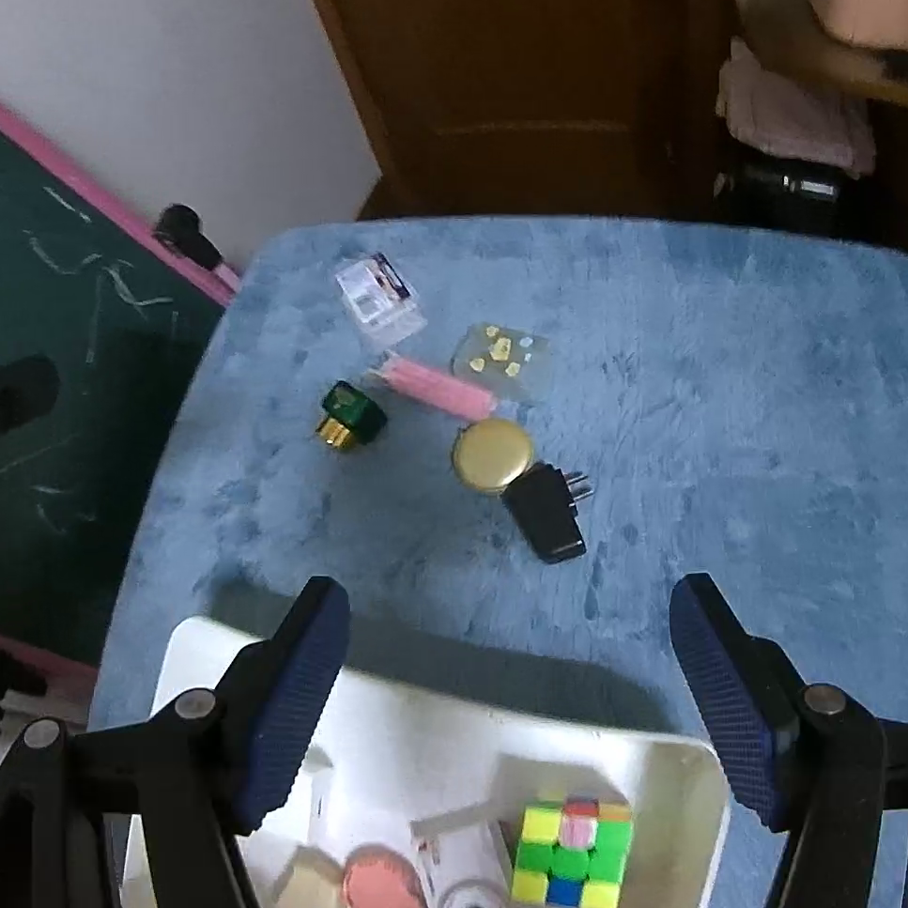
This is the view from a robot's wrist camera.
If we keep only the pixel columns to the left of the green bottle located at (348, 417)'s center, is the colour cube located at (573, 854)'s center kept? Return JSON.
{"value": "no"}
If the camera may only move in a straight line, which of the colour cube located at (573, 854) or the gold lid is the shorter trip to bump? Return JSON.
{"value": "the colour cube"}
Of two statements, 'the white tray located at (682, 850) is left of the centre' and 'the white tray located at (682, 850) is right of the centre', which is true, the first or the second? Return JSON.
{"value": "the second"}
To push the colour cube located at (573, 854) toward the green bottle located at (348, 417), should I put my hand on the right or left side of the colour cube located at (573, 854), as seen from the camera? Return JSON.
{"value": "right"}
